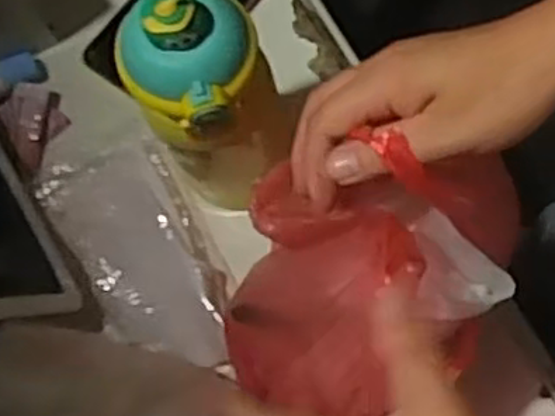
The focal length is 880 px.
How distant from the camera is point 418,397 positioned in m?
0.32

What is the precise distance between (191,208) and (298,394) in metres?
0.19

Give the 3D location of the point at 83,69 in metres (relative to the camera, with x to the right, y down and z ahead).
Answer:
(-0.139, -0.101, 0.677)

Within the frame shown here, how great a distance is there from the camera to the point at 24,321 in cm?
55.3

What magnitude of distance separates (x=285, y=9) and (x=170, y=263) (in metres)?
0.21

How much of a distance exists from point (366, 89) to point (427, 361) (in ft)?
0.38

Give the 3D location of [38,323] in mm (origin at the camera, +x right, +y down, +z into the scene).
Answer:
(-142, 70, 558)

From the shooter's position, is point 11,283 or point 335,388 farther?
point 11,283

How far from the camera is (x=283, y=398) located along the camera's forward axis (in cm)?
49.1

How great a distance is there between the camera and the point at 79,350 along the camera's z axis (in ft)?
1.72

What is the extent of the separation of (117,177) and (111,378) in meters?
0.17

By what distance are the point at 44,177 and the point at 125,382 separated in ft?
0.64

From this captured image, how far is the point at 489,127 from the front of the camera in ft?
1.14

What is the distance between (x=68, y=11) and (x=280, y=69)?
0.16m

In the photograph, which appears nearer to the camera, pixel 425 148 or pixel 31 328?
pixel 425 148

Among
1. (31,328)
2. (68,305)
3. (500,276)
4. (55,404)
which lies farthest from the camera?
(68,305)

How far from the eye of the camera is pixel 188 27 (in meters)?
0.45

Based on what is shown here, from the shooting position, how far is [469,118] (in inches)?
13.67

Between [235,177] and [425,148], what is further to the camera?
[235,177]

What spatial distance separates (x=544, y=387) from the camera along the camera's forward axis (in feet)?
1.89

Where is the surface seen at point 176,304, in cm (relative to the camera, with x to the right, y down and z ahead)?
(-6.8, 6.6, 61.8)

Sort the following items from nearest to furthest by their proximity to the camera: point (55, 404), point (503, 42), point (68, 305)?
point (503, 42) < point (55, 404) < point (68, 305)

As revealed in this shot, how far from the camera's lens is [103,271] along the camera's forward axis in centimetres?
62.9
